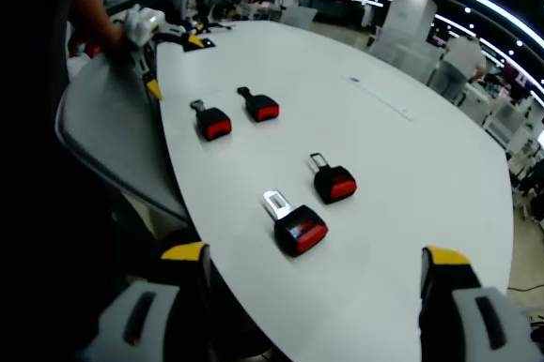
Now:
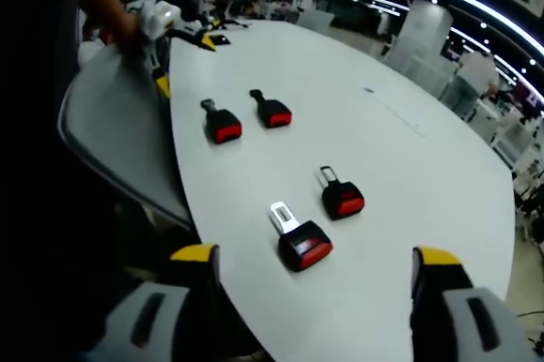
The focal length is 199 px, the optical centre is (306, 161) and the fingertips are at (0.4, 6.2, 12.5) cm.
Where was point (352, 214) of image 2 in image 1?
[345, 197]
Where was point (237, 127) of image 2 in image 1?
[226, 123]
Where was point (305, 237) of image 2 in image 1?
[300, 221]
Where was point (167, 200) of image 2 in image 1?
[163, 196]
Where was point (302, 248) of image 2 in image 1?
[298, 231]
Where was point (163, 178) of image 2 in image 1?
[158, 176]
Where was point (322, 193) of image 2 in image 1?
[314, 179]
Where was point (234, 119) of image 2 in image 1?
[223, 116]
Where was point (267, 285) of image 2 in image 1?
[266, 272]
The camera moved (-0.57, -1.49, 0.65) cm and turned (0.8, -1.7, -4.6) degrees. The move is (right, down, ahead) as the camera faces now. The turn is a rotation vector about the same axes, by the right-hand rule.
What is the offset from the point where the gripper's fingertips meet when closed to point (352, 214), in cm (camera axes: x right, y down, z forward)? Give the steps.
In image 1: (345, 197)
Lens distortion: too large to triangulate
Depth by eye ≈ 26.7 cm
Right of the camera ≈ 6.5 cm
Down from the camera ≈ 7.4 cm
Offset = (right, down, depth) - fingertips = (6.5, 7.4, 26.7) - (0.4, 6.2, 12.5) = (6.1, 1.2, 14.2) cm
Between the fingers? no
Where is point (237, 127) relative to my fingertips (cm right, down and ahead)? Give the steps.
In image 1: (226, 123)
Lens distortion: small
Corrected for the turn = (226, 123) rotated by (-0.8, 1.7, 4.6) degrees = (236, 120)
Disparity in y = 120 - 127 = -7 px, too small to triangulate
Depth by eye ≈ 30.7 cm
Right of the camera ≈ -11.4 cm
Down from the camera ≈ -5.7 cm
Offset = (right, down, depth) - fingertips = (-11.4, -5.7, 30.7) - (0.4, 6.2, 12.5) = (-11.8, -11.9, 18.2) cm
Between the fingers? no
